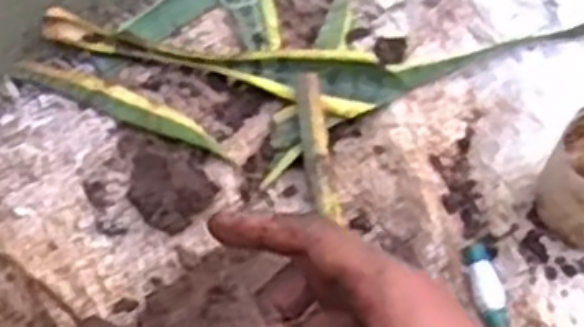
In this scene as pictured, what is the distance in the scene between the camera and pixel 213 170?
699 mm

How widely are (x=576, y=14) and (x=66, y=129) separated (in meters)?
0.361

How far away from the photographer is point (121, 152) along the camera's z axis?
70.2cm

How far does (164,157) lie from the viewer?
700mm

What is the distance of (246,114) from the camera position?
28.08 inches

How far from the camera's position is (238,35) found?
74.2 centimetres

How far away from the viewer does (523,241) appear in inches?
26.85

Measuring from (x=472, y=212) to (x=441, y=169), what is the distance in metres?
0.036

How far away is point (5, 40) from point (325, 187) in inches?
9.65

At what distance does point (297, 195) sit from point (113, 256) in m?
0.125

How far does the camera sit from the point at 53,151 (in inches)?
27.39

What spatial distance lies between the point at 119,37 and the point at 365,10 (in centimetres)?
17.5

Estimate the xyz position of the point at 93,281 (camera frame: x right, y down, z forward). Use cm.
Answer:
(-12.4, 7.4, 66.0)

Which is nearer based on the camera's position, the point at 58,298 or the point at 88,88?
the point at 58,298

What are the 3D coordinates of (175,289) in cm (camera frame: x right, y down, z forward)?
(-7.0, 7.6, 64.0)

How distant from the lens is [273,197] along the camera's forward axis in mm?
694

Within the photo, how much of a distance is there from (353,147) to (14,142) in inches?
8.80

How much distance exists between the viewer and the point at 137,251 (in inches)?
26.51

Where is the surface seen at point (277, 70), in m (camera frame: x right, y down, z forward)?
(-0.009, -0.063, 0.709)

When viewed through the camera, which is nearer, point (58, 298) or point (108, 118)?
point (58, 298)
